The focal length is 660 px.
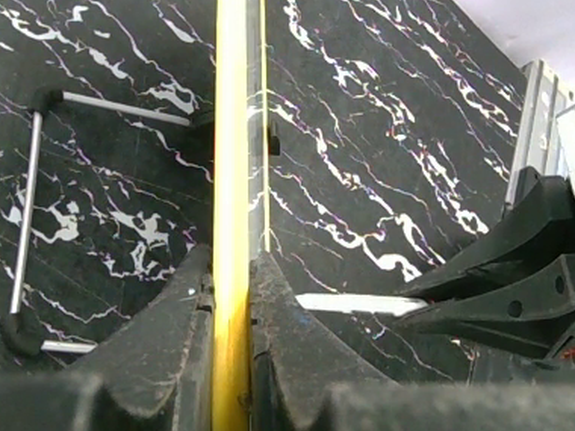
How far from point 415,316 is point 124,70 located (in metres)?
0.24

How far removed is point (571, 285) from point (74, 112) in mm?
285

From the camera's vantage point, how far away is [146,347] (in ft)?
0.28

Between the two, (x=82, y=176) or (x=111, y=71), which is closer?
(x=82, y=176)

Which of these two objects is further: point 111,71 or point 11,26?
point 111,71

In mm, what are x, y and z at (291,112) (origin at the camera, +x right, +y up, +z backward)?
(2, 81, -511)

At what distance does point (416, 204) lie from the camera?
1.856 ft

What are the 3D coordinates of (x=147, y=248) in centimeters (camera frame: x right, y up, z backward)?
(-8.4, -2.0, -38.6)

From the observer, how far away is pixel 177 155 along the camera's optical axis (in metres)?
0.42

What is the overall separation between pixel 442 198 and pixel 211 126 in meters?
0.24

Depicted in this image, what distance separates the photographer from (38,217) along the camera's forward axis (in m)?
0.35

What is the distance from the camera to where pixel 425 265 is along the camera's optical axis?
0.54 meters

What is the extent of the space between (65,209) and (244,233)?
10.58 inches

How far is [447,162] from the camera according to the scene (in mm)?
618

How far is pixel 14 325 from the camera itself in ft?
1.05

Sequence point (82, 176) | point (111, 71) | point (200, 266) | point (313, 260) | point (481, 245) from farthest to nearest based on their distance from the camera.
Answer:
point (313, 260)
point (111, 71)
point (82, 176)
point (481, 245)
point (200, 266)

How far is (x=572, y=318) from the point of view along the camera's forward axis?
0.29 meters

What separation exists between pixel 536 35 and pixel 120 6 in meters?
0.53

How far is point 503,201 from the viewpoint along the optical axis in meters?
0.65

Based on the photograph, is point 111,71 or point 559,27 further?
point 559,27

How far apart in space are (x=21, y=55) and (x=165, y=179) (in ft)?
0.38

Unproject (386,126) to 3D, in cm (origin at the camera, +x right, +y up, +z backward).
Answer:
(8.6, 7.9, -58.0)

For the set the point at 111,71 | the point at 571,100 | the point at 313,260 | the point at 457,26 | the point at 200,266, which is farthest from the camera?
the point at 571,100
